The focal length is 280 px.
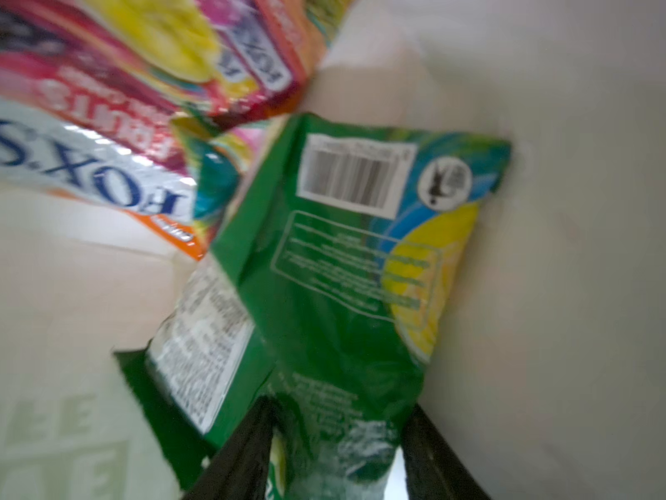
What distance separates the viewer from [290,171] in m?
0.097

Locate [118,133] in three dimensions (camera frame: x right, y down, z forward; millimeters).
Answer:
(-96, -49, 126)

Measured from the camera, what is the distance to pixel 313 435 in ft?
0.277

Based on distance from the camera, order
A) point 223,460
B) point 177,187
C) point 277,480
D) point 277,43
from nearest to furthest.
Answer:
point 223,460, point 277,480, point 277,43, point 177,187

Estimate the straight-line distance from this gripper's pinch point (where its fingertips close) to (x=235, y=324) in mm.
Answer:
44

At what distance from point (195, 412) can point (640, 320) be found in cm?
15.0

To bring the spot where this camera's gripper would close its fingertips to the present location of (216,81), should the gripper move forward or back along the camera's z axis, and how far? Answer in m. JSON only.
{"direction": "forward", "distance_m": 0.023}

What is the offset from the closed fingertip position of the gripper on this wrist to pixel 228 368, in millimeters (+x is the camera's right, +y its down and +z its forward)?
(-38, -11, 8)

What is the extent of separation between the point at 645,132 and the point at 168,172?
0.179 m

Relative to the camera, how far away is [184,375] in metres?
0.115

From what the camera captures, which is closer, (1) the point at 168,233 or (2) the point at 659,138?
(2) the point at 659,138

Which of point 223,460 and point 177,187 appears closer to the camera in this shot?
point 223,460

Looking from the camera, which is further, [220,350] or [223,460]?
[220,350]

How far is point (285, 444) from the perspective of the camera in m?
0.088

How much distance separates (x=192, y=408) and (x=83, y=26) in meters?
0.136

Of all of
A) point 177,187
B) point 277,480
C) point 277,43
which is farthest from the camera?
point 177,187

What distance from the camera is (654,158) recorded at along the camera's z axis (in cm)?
7.1

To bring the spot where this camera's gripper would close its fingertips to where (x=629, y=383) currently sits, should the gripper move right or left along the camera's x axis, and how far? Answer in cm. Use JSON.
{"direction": "right", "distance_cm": 8.7}

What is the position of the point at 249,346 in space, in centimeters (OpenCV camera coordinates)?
(-2.9, 3.1, 9.7)

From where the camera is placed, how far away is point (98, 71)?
0.358 feet

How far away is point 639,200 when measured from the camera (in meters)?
0.074

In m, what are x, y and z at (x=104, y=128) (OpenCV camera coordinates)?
(-0.100, -0.050, 0.124)

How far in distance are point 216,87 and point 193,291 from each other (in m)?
0.080

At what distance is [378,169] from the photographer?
0.086 m

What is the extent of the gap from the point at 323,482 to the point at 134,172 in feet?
0.496

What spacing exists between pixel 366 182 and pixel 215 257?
0.063m

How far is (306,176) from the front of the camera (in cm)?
9.4
